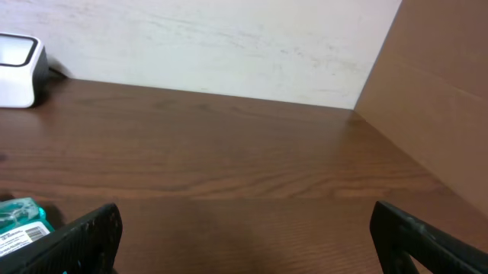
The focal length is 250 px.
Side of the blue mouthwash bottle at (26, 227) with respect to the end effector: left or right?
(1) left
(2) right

(1) left

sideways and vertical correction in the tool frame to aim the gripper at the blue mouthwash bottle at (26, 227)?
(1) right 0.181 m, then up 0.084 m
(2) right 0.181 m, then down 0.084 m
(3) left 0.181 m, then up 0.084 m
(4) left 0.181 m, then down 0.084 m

(4) left 0.181 m, then down 0.084 m

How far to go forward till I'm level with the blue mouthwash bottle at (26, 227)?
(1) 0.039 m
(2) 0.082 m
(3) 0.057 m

(2) 0.082 m

